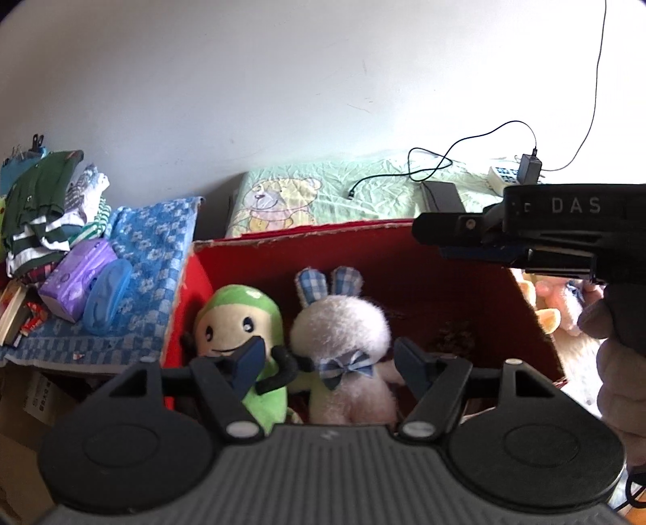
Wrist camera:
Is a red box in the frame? yes
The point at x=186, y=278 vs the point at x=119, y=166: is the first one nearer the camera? yes
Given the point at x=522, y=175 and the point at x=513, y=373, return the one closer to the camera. point at x=513, y=373
